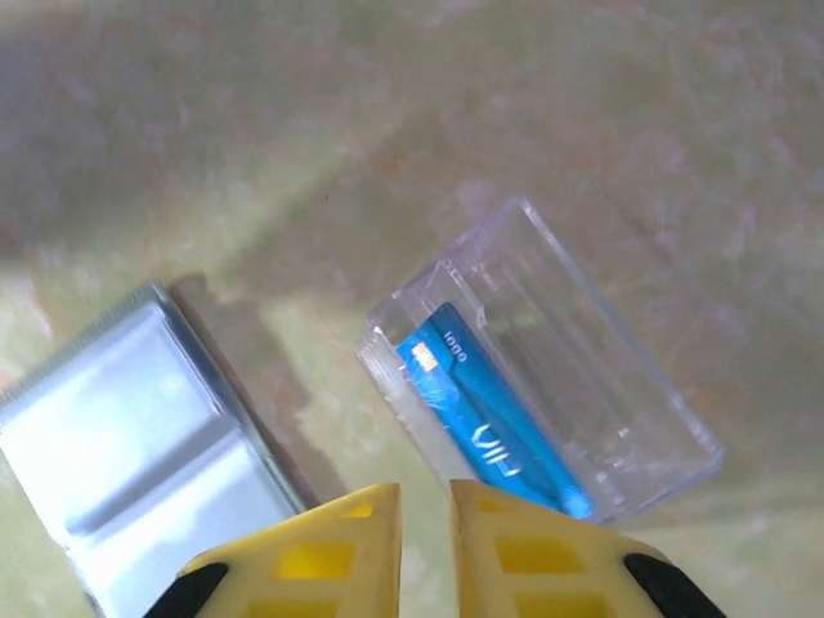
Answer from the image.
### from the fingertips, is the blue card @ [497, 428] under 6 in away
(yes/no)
Yes

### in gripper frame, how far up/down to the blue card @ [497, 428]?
Down 1.6 in

